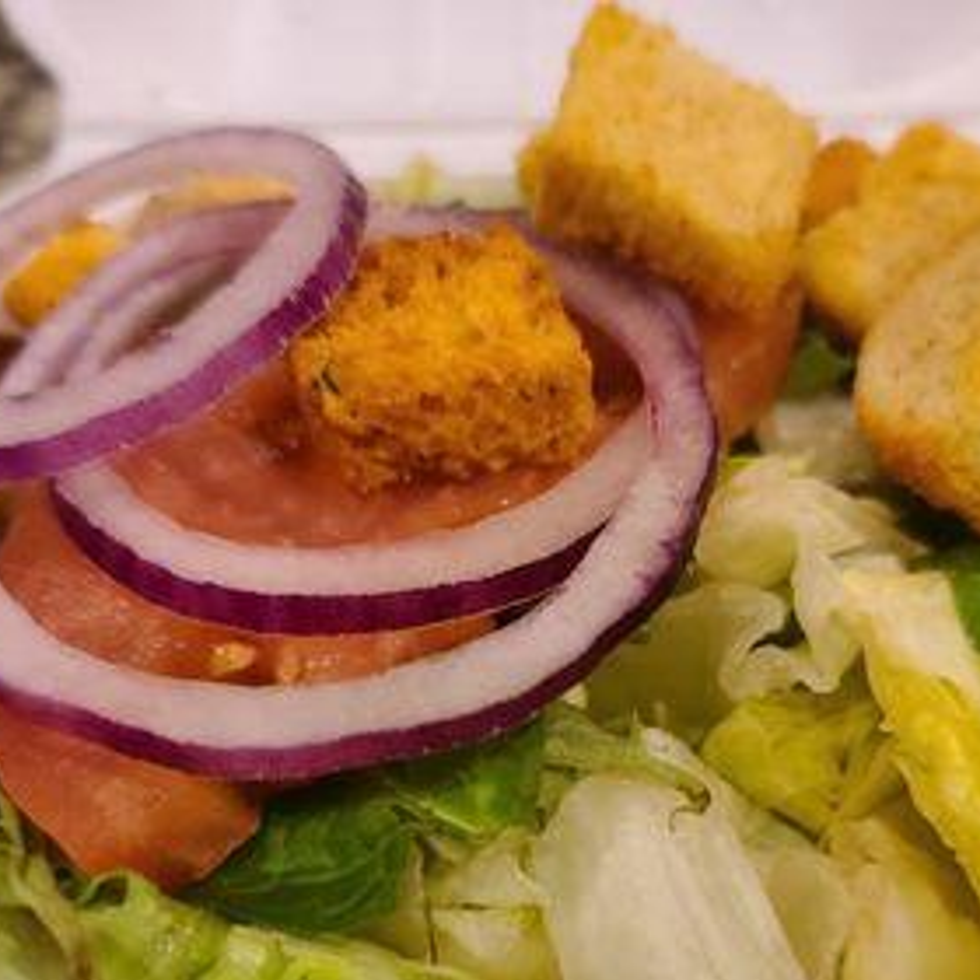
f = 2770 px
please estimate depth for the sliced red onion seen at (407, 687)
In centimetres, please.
About 24.2 centimetres.
